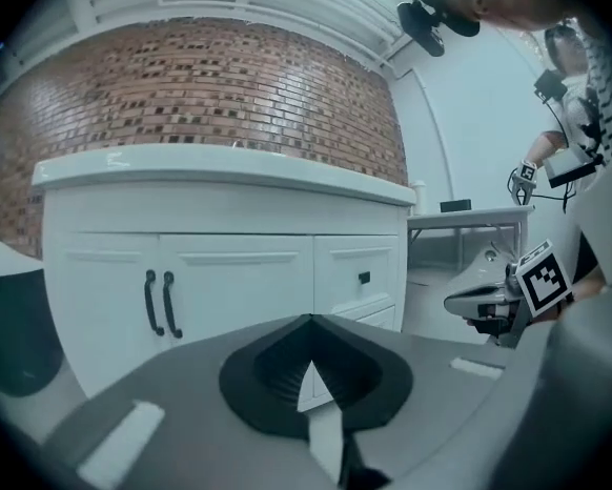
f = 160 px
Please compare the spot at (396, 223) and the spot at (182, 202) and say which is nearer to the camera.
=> the spot at (182, 202)
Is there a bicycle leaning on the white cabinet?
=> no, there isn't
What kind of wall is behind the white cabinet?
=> a brick wall
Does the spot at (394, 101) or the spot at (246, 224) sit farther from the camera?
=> the spot at (394, 101)
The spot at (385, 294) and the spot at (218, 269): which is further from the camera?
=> the spot at (385, 294)
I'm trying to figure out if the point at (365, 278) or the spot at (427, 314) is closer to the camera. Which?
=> the point at (365, 278)
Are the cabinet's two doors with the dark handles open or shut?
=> Both of the doors are shut.
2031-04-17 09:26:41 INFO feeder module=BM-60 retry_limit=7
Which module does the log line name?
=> The log line names module BM-60.
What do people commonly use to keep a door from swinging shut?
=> a doorstop
